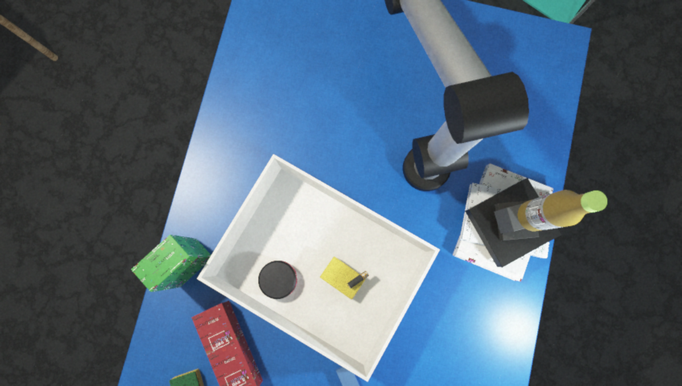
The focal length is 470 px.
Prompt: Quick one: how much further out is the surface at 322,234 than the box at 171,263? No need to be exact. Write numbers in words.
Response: One hundred seventy-eight millimetres

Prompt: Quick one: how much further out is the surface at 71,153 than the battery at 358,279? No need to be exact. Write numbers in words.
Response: One thousand thirty-one millimetres

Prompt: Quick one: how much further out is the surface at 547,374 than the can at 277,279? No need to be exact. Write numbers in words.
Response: Eight hundred eighty-nine millimetres

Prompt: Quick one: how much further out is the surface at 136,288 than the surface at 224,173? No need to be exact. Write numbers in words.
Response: Eight hundred sixty-two millimetres

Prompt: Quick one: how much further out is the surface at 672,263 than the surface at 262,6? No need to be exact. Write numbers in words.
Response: Eight hundred twenty-two millimetres

